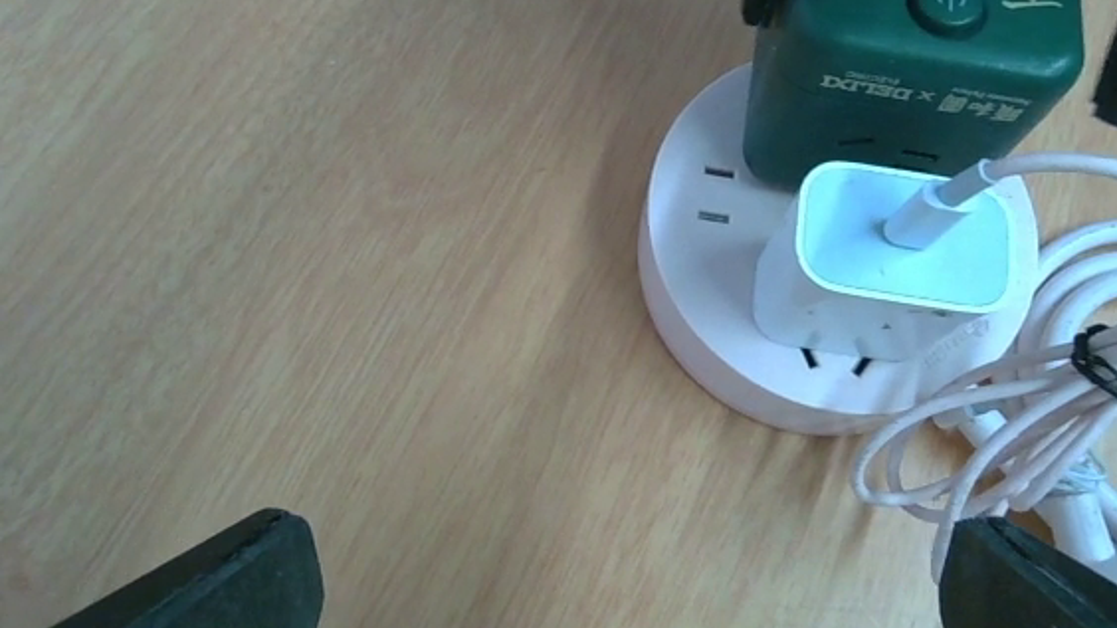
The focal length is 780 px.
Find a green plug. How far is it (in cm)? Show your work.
Position in the image: (921, 42)
Edges: (780, 8), (1083, 49)
Apparent size = sqrt((1083 - 780)^2 + (49 - 8)^2) = 306 px
True size ≈ 5.7 cm
Distance from the camera = focal length * true size / apparent size = 780 * 5.7 / 306 = 14.5 cm
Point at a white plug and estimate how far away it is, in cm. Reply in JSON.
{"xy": [838, 288], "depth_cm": 14.7}
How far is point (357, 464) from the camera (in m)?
0.196
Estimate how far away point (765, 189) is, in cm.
20.7
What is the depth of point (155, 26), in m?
0.236
